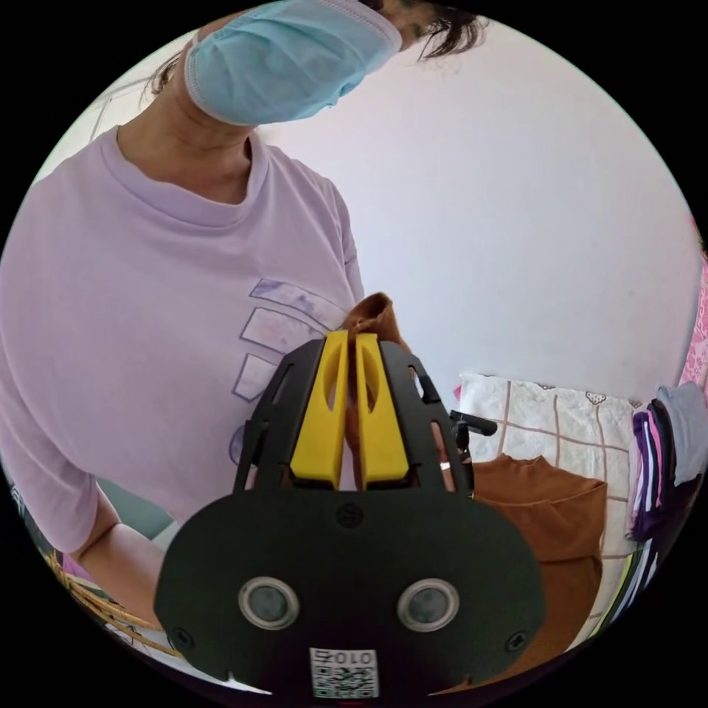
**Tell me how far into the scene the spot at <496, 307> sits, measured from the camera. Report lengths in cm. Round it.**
I'd estimate 66 centimeters.

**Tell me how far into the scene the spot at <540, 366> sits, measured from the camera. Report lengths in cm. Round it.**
I'd estimate 64 centimeters.

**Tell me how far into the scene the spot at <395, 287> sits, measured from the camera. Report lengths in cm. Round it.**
I'd estimate 88 centimeters.

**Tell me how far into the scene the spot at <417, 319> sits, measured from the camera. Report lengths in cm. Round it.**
I'd estimate 91 centimeters.

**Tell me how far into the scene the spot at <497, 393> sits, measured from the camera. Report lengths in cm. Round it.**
I'd estimate 75 centimeters.

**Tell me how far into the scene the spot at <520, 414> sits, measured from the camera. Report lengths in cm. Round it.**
I'd estimate 65 centimeters.

